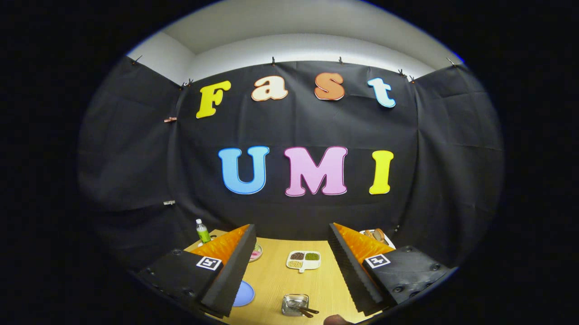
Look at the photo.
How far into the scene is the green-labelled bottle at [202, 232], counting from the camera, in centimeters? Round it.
62 centimeters

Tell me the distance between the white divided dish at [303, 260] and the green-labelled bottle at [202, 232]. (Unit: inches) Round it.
22 inches

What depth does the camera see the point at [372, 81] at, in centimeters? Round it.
76 centimeters

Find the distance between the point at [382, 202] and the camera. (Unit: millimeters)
771 millimeters

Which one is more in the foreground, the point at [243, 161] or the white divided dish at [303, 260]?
the white divided dish at [303, 260]

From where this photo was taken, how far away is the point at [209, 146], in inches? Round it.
32 inches

